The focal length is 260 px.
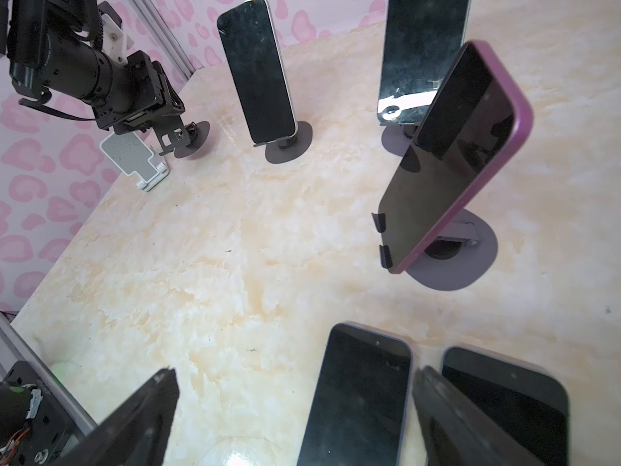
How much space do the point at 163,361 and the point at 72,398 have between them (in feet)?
0.491

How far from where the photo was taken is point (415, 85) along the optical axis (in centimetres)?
26.9

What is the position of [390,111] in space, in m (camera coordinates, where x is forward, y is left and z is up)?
(0.286, -0.085, 0.122)

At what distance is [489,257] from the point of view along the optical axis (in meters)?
0.241

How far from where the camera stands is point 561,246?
0.747ft

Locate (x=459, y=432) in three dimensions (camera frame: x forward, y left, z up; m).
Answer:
(0.073, -0.040, -0.050)

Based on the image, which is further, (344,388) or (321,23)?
(321,23)

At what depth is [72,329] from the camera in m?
0.386

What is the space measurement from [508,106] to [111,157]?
57.5cm

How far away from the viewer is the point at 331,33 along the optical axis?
574mm

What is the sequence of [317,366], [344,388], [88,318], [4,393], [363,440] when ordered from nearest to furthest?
1. [363,440]
2. [344,388]
3. [317,366]
4. [4,393]
5. [88,318]

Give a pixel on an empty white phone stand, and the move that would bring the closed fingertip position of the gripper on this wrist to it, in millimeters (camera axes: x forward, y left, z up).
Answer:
(128,155), offset (375, 337, 187)

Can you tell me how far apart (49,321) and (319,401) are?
0.495 metres

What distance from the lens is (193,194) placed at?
0.442m

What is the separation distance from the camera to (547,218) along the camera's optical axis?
9.47 inches

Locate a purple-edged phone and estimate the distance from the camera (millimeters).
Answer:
(458, 161), 147 millimeters

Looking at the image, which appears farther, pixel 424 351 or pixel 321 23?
pixel 321 23

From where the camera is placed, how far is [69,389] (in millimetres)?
329

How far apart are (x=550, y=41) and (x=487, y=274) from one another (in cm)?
30.0
